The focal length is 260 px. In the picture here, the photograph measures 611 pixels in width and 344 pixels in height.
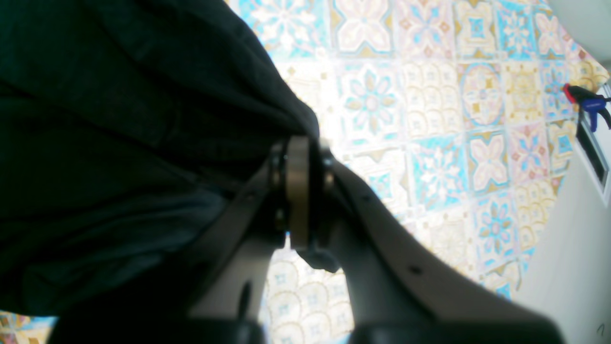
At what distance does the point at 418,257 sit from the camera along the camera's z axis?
0.06m

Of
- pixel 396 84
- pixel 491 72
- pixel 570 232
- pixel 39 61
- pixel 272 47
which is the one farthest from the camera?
pixel 570 232

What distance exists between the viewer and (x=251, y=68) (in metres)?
0.19

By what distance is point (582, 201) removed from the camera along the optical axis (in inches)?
17.46

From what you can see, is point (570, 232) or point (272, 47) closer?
point (272, 47)

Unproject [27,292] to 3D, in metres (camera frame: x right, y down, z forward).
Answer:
(-0.165, 0.071, 0.152)

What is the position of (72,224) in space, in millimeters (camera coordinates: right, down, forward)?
(-144, 32, 161)

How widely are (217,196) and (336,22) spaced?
0.689ft

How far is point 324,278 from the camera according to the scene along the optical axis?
0.828ft

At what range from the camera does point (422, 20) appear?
310 mm

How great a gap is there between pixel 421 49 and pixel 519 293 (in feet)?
1.18

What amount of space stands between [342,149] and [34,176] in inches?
9.03

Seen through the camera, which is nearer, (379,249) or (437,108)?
(379,249)

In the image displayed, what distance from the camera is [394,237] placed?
0.219 feet

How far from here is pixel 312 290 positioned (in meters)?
0.25

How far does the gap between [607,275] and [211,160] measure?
2.381 feet

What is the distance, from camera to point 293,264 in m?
0.24

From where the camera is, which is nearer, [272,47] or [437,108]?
[272,47]

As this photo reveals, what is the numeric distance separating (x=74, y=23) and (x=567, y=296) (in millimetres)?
689

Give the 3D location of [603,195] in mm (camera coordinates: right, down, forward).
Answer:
(555, 42, 478)

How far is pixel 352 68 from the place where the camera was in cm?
27.2

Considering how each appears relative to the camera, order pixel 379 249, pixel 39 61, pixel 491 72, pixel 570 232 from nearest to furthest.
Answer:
pixel 379 249 → pixel 39 61 → pixel 491 72 → pixel 570 232

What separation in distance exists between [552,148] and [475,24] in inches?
9.32
